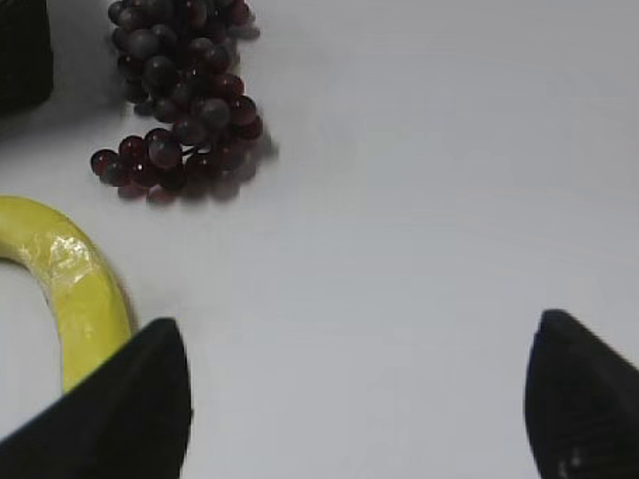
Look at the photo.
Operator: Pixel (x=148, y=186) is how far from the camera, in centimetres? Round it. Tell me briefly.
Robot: Close to 42 cm.
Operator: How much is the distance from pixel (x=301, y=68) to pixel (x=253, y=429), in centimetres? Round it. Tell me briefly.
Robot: 27 cm
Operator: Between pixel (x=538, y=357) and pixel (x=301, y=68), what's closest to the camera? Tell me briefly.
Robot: Pixel (x=538, y=357) is the nearer one.
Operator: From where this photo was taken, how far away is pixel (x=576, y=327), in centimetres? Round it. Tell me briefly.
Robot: Pixel (x=576, y=327) sits about 11 cm away.
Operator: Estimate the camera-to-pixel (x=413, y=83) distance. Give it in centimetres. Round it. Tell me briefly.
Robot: I'd say 49 cm.
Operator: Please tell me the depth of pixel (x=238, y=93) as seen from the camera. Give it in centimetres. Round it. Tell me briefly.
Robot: 43 cm from the camera.
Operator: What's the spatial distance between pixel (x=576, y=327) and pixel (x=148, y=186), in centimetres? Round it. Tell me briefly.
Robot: About 34 cm apart.
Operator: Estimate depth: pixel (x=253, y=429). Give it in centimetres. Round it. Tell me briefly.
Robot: 35 cm or so.
